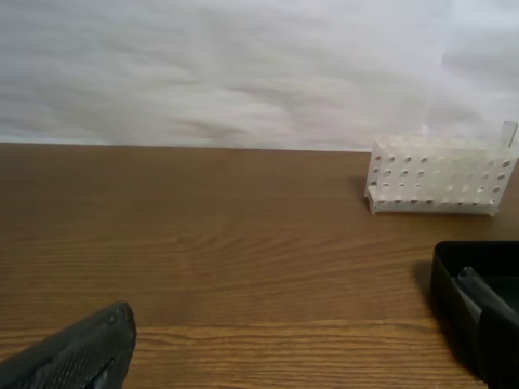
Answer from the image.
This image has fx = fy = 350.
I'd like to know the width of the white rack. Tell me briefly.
About 10.1 centimetres.

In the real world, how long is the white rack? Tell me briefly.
19.3 centimetres or so.

